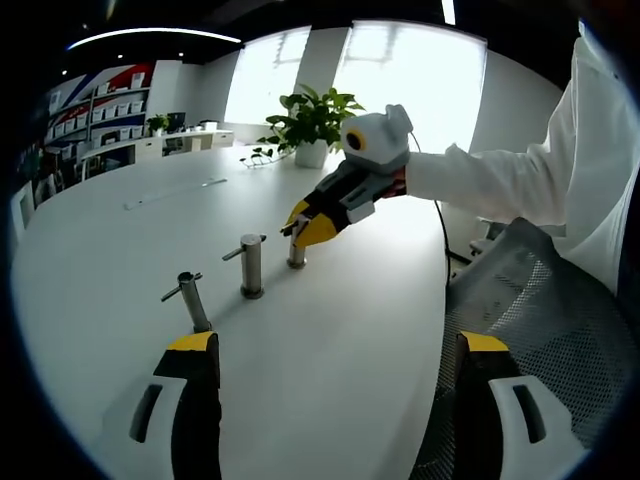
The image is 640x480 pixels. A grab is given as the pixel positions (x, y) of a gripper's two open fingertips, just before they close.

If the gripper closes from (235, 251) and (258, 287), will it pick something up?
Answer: Yes

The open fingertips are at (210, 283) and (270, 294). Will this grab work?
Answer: No

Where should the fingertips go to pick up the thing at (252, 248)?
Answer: [[223, 263], [277, 274]]

